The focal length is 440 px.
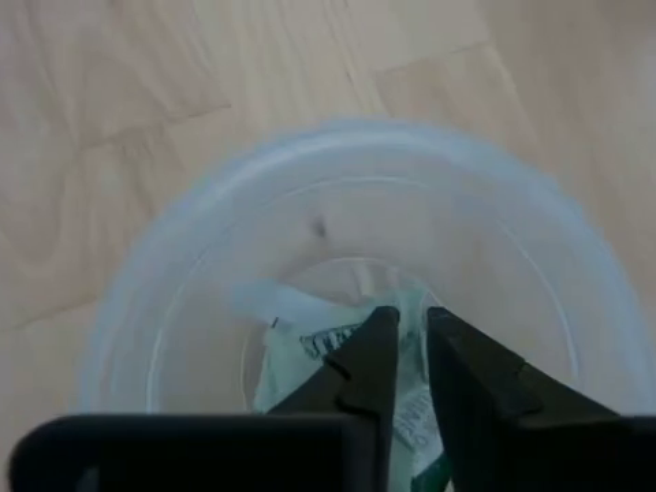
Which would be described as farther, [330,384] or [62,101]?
[62,101]

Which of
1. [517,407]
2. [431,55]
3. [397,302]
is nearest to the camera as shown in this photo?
[517,407]

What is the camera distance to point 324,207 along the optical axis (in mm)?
143

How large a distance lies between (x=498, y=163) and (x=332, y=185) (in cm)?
5.7

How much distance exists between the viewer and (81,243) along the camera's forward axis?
13.9cm

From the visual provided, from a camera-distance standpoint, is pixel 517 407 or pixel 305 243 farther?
pixel 305 243

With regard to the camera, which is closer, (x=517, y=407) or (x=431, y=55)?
(x=517, y=407)

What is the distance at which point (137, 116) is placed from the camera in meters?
0.147

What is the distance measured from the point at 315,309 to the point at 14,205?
9.6 cm

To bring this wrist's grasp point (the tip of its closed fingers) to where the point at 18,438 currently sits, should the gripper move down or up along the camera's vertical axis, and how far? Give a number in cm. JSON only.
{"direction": "down", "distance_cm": 3.5}

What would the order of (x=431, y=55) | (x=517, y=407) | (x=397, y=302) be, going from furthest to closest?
(x=431, y=55), (x=397, y=302), (x=517, y=407)

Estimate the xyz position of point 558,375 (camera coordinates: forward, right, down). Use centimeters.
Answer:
(13.8, 7.6, 4.2)

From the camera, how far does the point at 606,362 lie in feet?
0.458

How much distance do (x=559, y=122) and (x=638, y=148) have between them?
32 millimetres

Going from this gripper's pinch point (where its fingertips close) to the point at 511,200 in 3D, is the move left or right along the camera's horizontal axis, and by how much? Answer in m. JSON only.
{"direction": "right", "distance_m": 0.043}

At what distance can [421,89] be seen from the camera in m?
0.153

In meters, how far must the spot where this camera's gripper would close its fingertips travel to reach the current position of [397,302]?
0.027

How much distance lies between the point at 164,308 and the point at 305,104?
79 millimetres

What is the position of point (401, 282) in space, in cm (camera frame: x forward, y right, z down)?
(14.0, 2.4, 1.2)

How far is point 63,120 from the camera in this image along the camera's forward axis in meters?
0.145

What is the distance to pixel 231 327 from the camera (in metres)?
0.136

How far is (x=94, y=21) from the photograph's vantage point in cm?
15.1

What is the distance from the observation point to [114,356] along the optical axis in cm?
13.2

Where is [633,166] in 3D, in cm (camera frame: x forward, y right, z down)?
(15.3, 11.3, -3.0)

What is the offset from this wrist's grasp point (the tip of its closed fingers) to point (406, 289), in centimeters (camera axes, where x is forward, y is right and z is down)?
(3.1, 0.5, -0.5)

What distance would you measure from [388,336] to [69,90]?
0.131 meters

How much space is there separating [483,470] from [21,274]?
0.448 feet
